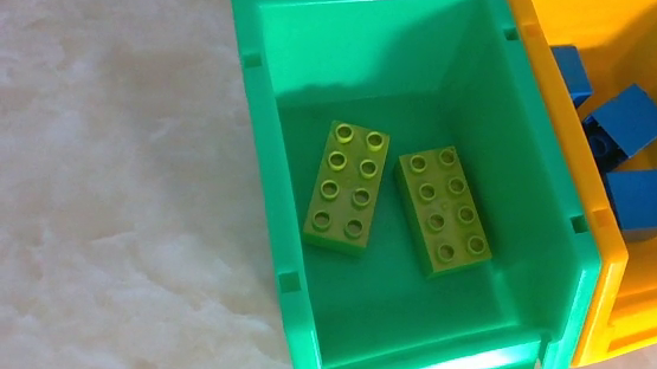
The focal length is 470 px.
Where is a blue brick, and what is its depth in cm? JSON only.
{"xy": [645, 200], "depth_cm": 23.8}
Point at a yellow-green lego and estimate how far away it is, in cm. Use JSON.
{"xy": [346, 192], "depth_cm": 23.1}
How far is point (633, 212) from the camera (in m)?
0.23
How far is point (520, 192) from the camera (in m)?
0.21
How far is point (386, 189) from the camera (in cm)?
25.6
